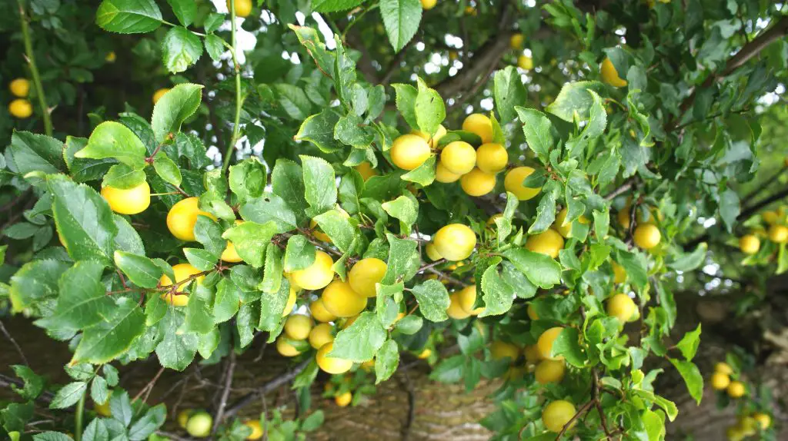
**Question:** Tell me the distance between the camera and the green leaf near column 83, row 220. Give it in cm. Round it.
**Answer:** Approximately 31 cm.

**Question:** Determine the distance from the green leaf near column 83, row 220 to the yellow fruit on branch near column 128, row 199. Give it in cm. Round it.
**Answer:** Approximately 5 cm.

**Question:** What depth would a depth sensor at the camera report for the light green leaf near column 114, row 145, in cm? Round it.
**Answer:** Approximately 33 cm.

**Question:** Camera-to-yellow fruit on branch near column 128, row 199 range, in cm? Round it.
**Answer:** Approximately 36 cm.

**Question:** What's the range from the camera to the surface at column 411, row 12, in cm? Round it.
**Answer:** Approximately 39 cm.

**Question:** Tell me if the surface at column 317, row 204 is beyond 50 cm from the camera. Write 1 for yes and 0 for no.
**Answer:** 0

